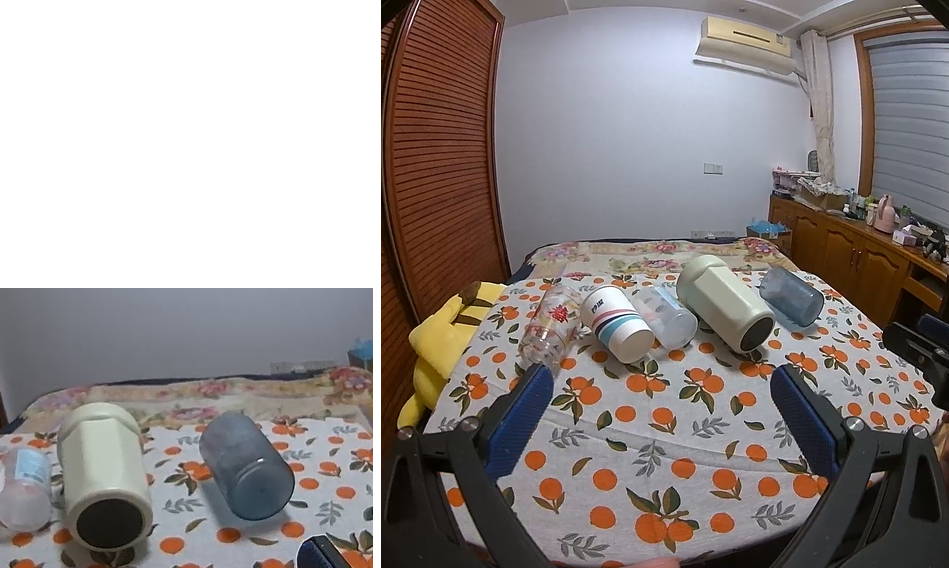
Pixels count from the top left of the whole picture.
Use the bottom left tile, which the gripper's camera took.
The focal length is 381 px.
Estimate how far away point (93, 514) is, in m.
0.286
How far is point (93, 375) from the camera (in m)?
2.448
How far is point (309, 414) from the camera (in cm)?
115.2
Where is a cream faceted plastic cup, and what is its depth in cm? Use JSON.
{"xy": [104, 485], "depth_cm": 28.6}
